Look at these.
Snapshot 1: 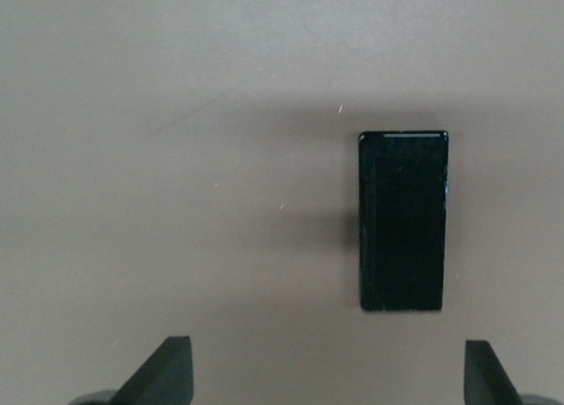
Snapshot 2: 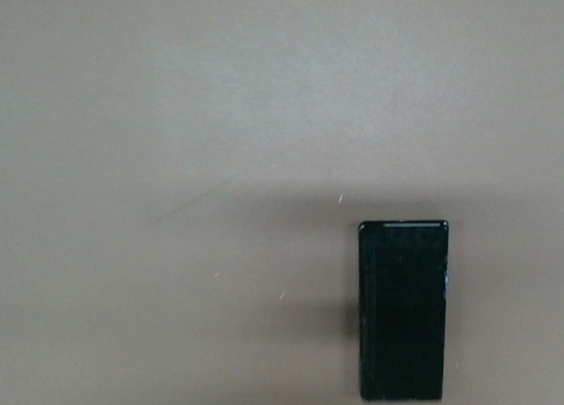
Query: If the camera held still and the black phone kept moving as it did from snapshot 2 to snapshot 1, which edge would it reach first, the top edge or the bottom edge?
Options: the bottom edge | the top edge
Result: the top edge
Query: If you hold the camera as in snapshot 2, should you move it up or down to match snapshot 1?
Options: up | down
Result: down
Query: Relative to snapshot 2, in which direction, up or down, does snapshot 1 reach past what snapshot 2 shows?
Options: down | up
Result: down
